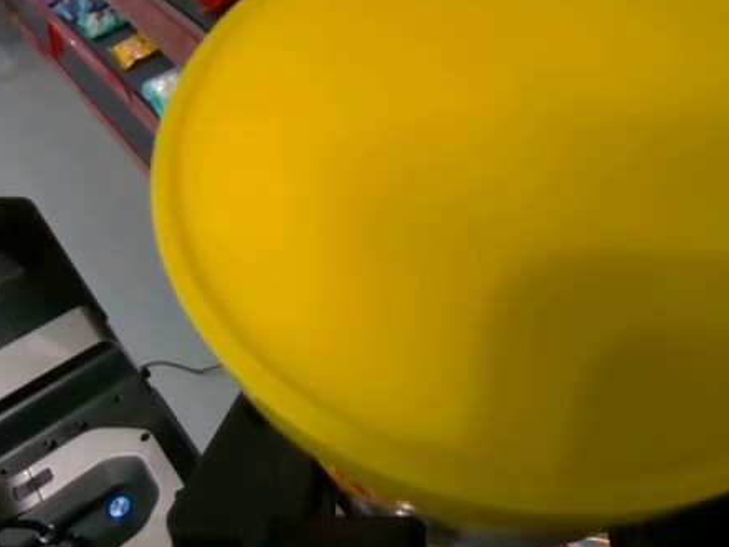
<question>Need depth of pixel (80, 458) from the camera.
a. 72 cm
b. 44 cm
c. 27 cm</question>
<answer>b.</answer>
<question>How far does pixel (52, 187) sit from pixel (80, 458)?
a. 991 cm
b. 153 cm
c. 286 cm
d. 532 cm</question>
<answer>b.</answer>
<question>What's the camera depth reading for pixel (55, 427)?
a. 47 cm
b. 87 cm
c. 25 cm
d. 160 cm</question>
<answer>a.</answer>
